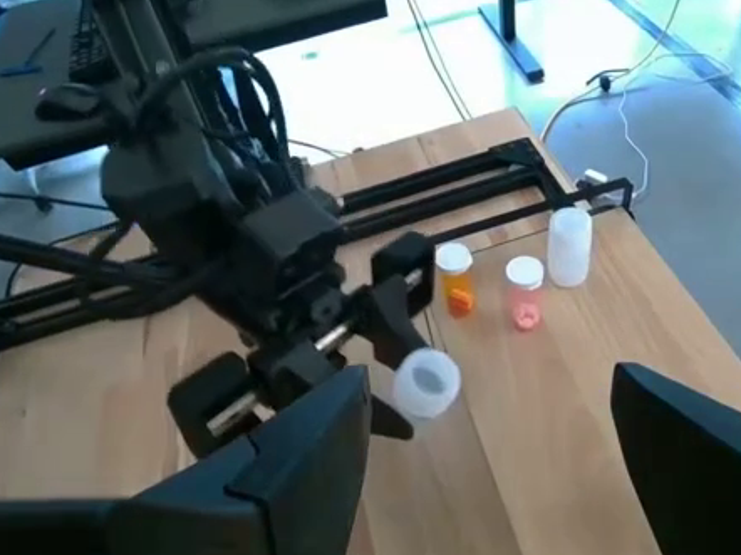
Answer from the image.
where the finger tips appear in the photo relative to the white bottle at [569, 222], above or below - Below.
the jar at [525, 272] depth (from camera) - 384 millimetres.
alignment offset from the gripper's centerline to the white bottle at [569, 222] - 79 millimetres right, then 39 millimetres down.
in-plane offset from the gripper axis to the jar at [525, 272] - 43 millimetres right, then 66 millimetres down.
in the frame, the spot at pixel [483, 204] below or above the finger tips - Above.
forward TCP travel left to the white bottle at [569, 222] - 306 millimetres.
